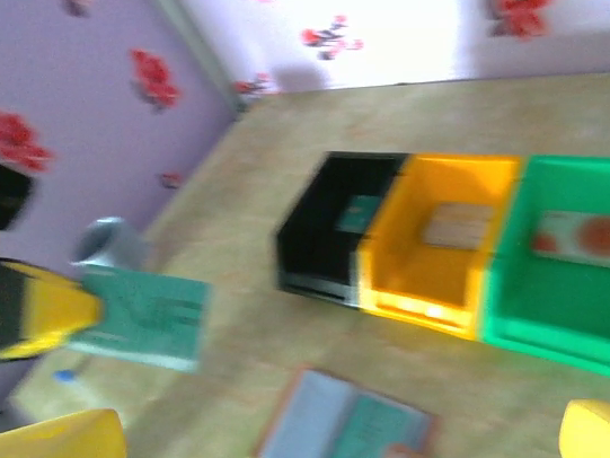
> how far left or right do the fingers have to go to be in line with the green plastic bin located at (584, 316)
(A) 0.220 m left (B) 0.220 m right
B
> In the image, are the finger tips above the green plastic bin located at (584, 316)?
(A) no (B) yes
A
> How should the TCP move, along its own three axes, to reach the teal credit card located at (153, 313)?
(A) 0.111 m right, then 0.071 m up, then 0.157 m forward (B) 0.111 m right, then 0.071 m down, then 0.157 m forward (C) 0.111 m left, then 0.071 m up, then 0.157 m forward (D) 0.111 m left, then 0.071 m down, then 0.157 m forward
D
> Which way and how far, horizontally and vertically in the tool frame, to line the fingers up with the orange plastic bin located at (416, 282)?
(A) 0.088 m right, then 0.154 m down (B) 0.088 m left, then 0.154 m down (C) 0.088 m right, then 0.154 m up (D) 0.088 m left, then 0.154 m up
A
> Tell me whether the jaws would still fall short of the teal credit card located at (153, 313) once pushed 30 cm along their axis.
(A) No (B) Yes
A
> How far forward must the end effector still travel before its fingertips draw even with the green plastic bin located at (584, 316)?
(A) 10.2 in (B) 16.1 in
A
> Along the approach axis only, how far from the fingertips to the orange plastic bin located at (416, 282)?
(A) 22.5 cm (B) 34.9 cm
B
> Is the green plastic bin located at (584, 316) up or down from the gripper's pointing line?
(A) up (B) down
B
